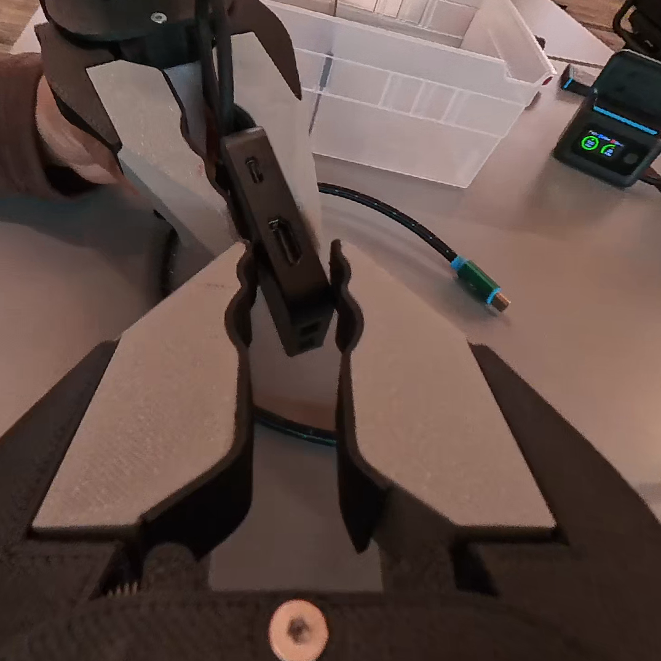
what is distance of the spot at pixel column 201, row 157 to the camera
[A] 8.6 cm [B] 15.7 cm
[B] 15.7 cm
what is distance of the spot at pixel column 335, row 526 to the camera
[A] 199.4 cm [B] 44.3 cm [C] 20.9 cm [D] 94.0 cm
[C] 20.9 cm
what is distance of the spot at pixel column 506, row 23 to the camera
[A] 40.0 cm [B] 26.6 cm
[A] 40.0 cm
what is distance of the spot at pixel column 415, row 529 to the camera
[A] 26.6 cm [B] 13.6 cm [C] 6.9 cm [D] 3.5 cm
[C] 6.9 cm
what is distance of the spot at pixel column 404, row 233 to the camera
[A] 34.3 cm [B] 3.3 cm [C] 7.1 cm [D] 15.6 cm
[A] 34.3 cm
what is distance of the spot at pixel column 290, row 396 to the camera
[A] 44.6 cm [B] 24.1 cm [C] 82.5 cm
[B] 24.1 cm
